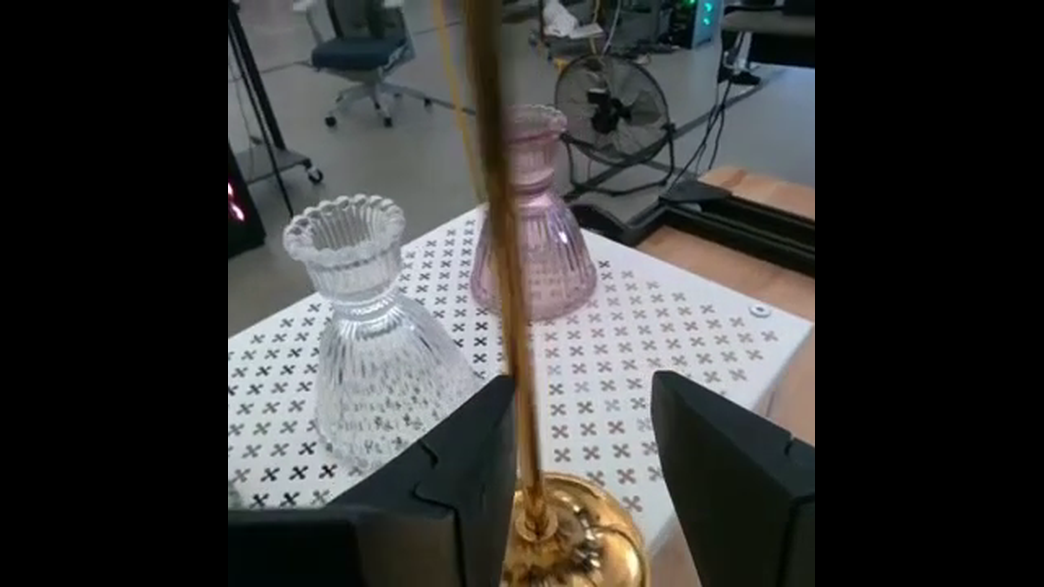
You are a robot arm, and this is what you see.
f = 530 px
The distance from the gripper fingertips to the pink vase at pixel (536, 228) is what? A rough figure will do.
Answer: 6 inches
